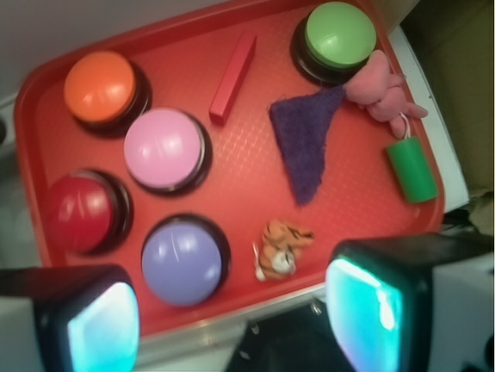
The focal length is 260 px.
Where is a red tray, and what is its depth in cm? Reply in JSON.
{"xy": [232, 174], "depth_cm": 26.1}
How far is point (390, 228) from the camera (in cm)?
25.8
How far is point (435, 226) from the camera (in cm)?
24.4
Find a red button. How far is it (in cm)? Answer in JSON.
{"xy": [76, 213], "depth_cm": 22.8}
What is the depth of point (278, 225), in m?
0.228
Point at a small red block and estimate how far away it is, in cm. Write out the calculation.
Position in the image: (233, 76)
Endpoints: (214, 122), (251, 34)
Apparent size = √((251 - 214)² + (122 - 34)²) = 95 px
Actual size ≈ 9.4 cm
Distance from the camera = focal length · actual size / apparent size = 260 · 9.4 / 95 = 25.7 cm
